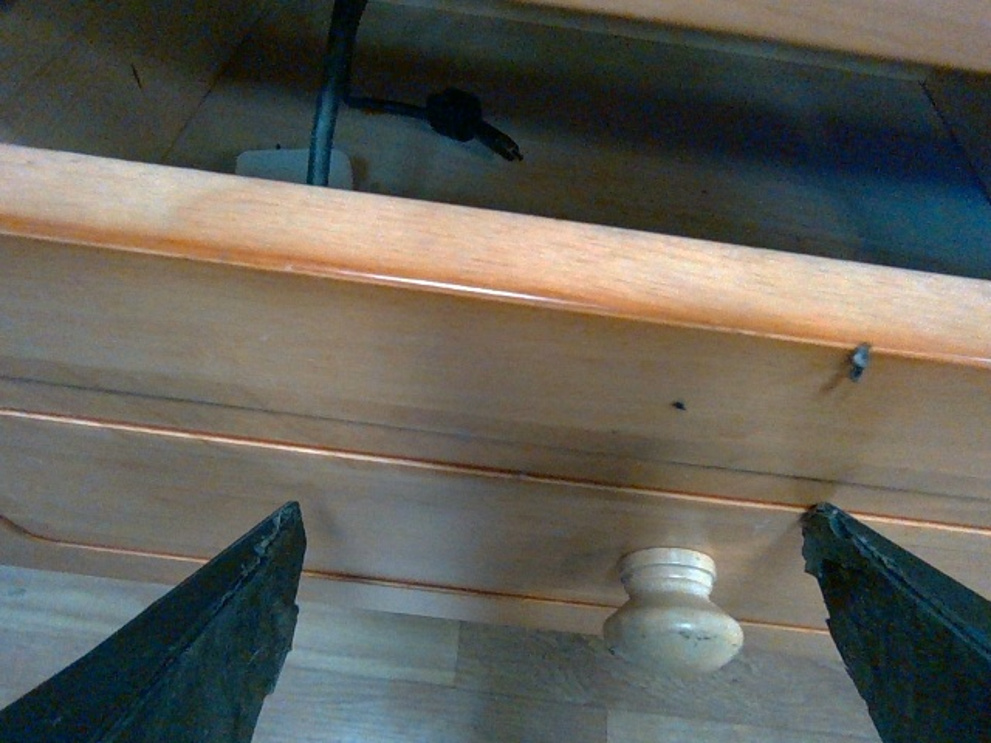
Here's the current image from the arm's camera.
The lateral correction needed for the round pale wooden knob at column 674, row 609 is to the right.
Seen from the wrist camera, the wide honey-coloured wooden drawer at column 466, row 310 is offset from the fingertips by 1 cm left.
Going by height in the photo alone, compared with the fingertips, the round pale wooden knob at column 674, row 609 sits lower.
